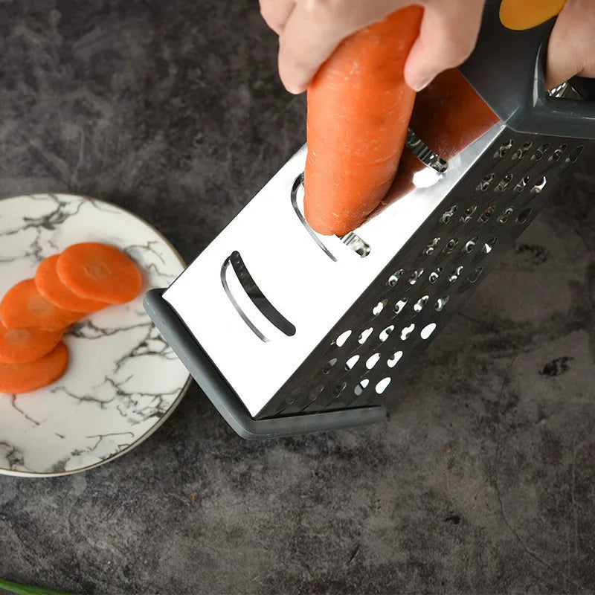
Range to the gray plastic base at x=227, y=392 in inches? Round it. -> about 20 in
Range to the spot at x=538, y=21 in inches? Round it. -> about 15 in
Range to the sliced carrot round at x=99, y=273 in inches? Round it. -> about 24 in
Range to the spot at x=491, y=303 in inches? Round it. -> about 26 in
Range to the spot at x=61, y=27 in inches? Round it. -> about 28 in
Range to the spot at x=159, y=38 in inches? Round it. -> about 28 in
In the actual world, the gray plastic base at x=227, y=392 is how far from the sliced carrot round at x=99, y=273 in inches? Round it. -> about 5 in
What is the true 3D distance from the spot at x=538, y=21 to the spot at x=159, y=38 in inches? Round it. -> about 15 in
